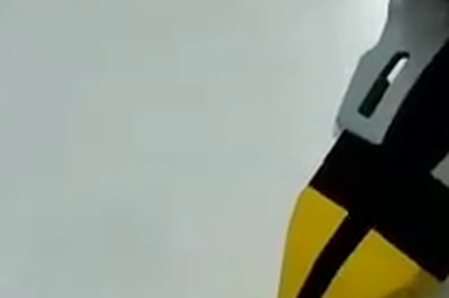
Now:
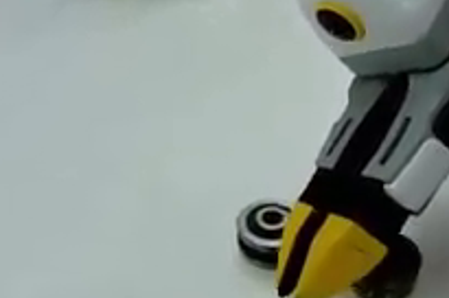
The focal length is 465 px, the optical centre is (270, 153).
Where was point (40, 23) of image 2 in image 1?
out of view
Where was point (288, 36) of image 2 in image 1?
out of view
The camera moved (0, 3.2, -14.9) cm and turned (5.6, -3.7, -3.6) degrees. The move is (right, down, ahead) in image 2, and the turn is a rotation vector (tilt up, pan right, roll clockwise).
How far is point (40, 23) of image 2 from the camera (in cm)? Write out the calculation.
In image 1: out of view, so can't triangulate
Depth by eye ~ 67.8 cm
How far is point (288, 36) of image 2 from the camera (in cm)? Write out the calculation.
In image 1: out of view, so can't triangulate
Depth by eye ~ 56.9 cm
